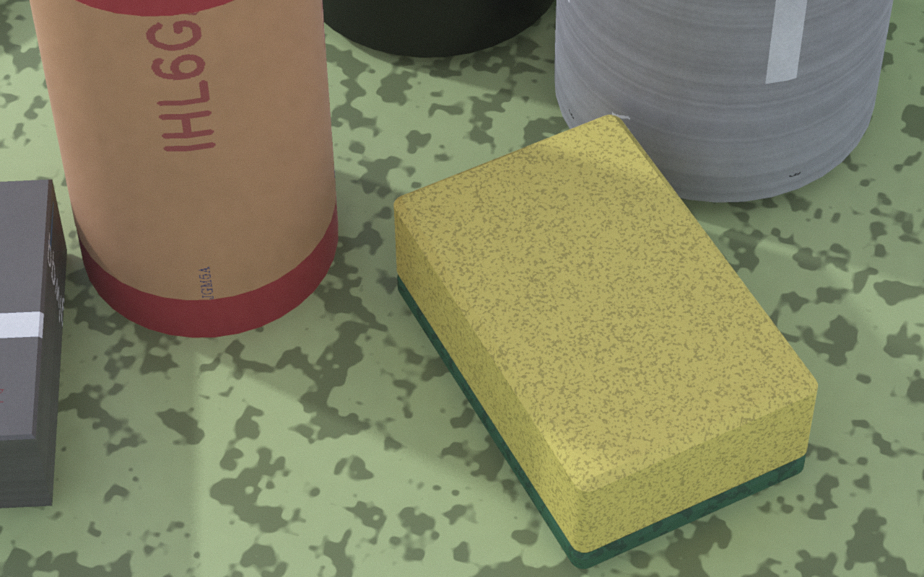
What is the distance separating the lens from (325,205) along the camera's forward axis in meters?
0.603

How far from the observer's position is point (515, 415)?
56.3 centimetres

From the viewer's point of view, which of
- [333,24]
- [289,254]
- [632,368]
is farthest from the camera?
[333,24]

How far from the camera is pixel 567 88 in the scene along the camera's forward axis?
632 millimetres

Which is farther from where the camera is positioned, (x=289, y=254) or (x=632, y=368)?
(x=289, y=254)

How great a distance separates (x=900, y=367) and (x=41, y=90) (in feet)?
0.768

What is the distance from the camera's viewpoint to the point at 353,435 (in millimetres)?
590

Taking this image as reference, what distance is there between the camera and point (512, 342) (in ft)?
1.849

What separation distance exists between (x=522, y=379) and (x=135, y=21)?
0.116 metres

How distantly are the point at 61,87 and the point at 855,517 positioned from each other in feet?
0.669

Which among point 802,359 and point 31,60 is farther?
point 31,60

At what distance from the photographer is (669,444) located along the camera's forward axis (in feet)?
1.792

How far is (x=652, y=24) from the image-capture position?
58.4 cm

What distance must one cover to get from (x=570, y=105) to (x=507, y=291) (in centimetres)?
8.0

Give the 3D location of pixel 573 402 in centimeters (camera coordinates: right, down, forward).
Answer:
(2.5, 2.5, 55.3)

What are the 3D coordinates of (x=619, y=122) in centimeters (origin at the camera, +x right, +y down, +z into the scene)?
(3.8, -4.0, 60.5)

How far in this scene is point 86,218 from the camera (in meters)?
0.592
